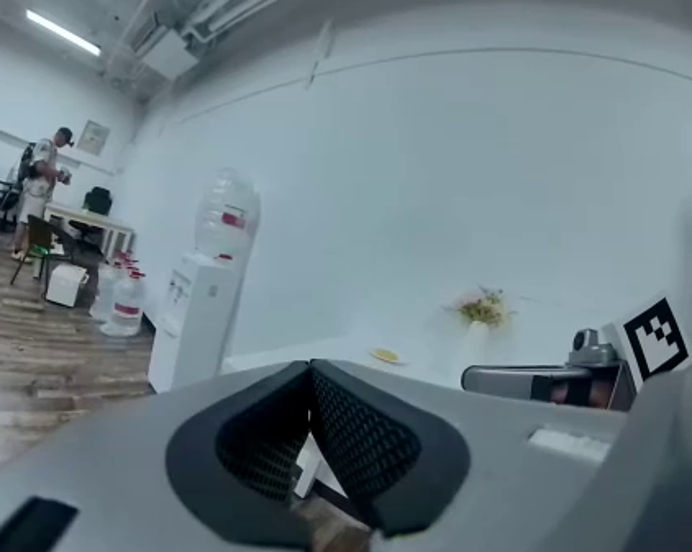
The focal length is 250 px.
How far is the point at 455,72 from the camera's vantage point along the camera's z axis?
2.924 ft

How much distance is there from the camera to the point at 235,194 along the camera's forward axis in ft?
3.941

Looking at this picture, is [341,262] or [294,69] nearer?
[341,262]

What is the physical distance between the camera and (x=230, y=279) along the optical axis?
1.264m

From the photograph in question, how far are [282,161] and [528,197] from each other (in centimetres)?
121.5

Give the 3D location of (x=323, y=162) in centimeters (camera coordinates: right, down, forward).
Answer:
(-10.3, -57.3, 116.9)

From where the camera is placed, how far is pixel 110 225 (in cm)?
196.3

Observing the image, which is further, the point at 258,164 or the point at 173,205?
the point at 173,205

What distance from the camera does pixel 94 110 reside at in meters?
2.362

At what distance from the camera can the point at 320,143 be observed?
3.907 ft

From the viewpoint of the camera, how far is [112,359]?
1.192m

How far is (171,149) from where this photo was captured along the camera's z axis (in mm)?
2126

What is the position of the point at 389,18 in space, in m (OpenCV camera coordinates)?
(0.340, -1.566, 1.058)

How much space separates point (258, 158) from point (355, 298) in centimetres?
109.9

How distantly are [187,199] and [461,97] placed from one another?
206.3 centimetres

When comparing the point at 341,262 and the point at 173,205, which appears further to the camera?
the point at 173,205

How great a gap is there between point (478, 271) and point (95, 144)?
5.617 m

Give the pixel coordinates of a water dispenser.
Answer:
(209, 297)
